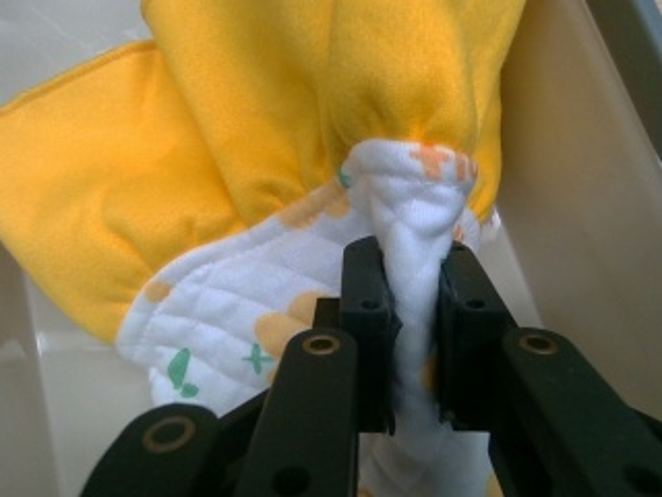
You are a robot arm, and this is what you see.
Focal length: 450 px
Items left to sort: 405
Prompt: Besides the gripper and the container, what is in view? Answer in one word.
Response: Cloth

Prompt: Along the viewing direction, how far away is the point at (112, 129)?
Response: Approx. 14.3 centimeters

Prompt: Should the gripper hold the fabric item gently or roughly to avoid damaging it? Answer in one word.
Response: Gently

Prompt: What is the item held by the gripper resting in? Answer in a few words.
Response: A light-colored plastic bin

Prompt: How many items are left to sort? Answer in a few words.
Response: 405 items

